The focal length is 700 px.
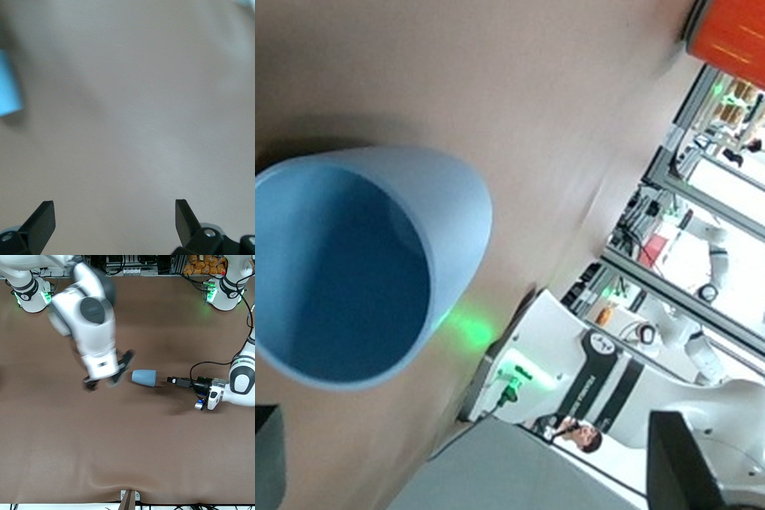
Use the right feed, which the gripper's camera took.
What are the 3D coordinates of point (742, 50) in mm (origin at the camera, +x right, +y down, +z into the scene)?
(304, -267, 887)

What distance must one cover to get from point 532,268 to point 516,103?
436 mm

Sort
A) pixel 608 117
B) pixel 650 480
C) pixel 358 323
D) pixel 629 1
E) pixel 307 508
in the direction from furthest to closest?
pixel 608 117 > pixel 629 1 > pixel 307 508 > pixel 358 323 > pixel 650 480

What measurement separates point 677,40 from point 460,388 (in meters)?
0.542

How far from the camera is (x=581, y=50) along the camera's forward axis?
0.505m

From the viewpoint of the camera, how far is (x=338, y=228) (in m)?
0.285

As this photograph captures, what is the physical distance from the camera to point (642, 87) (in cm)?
87.2

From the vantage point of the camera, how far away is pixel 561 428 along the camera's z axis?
0.986 meters

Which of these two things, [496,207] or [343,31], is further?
[496,207]

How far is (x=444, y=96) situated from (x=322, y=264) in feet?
0.337

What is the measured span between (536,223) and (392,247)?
417mm

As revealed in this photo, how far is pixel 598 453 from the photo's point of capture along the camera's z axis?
985 millimetres

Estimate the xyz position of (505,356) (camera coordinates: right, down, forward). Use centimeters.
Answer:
(-0.6, 13.5, 96.0)

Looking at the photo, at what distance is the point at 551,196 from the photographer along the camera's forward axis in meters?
0.719

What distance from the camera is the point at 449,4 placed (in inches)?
11.04

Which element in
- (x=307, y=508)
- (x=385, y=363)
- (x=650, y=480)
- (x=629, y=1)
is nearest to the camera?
(x=650, y=480)

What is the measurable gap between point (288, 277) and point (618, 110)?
598 millimetres

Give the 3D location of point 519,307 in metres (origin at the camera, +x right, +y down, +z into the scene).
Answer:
(0.014, 0.070, 0.956)

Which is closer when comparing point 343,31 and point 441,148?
point 343,31

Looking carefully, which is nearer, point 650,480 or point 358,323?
point 650,480

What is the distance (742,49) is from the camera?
0.887m

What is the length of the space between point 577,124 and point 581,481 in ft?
1.870

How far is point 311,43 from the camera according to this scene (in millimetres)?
212
